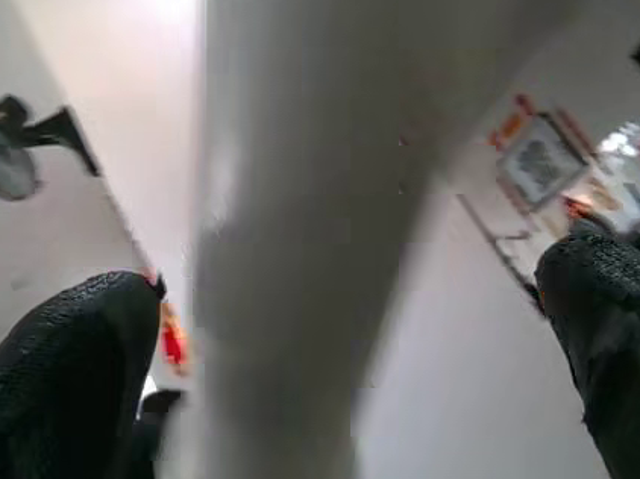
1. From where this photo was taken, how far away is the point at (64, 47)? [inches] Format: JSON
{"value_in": 32}
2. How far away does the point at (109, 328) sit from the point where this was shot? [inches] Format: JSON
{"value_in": 3}
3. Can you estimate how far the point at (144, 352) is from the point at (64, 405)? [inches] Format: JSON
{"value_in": 1}
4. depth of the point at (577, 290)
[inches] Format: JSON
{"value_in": 3}
